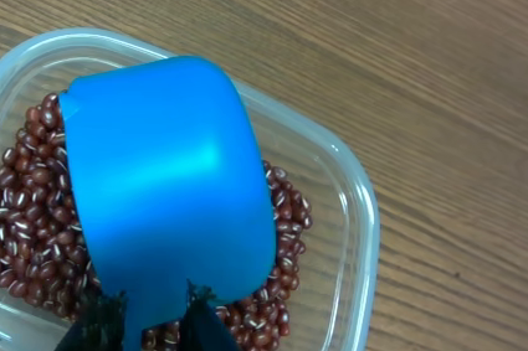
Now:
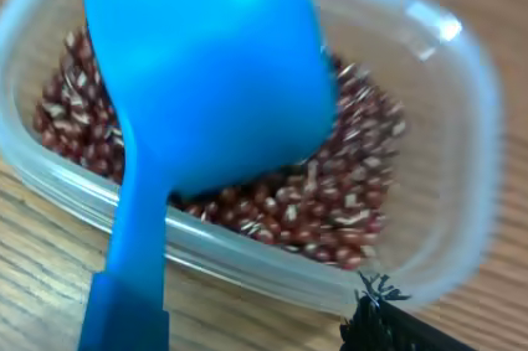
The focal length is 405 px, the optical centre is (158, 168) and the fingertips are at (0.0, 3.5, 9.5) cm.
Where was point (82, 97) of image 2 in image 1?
[20, 218]
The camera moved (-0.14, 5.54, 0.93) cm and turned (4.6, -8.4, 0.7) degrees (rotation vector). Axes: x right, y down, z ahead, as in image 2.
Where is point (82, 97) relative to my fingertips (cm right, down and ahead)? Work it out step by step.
Same point in image 1: (20, 218)
Lens distortion: small
Corrected for the turn = (20, 218) rotated by (-4.6, 8.4, -0.7) degrees = (83, 250)
Parallax in y = 250 - 97 = 153 px
Pixels from centre = 250 - 168 = 82 px
Depth = (focal length * move down - pixels from centre * move ahead) / parallax = (405 * 5.54 - 82 * 0.93) / 153 = (2243.7 - 76.26) / 153 = 2167.44 / 153 = 14.2 cm
Right of the camera = (x - centre x) * depth / focal length = (82 - 158) * 14.2 / 405 = -2.7 cm
Down from the camera = (y - centre y) * depth / focal length = (97 - 168) * 14.2 / 405 = -2.5 cm
Offset = (right, down, depth) - fingertips = (-2.7, -2.5, 14.2) - (0.0, 3.5, 9.5) = (-2.7, -6.0, 4.7) cm
If I closed now, would that point be between the fingertips? no
